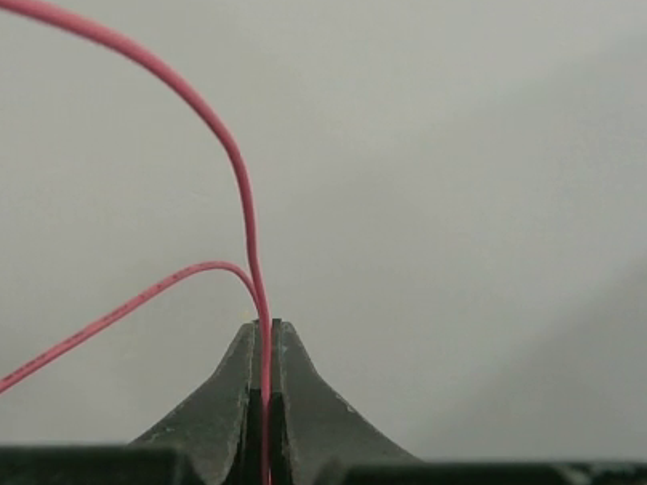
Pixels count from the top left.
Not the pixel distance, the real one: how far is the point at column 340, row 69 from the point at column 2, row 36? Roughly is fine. 19 cm.
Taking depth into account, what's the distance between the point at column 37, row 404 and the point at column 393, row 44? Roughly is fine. 34 cm.
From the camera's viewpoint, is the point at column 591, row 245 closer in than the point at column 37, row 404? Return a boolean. False
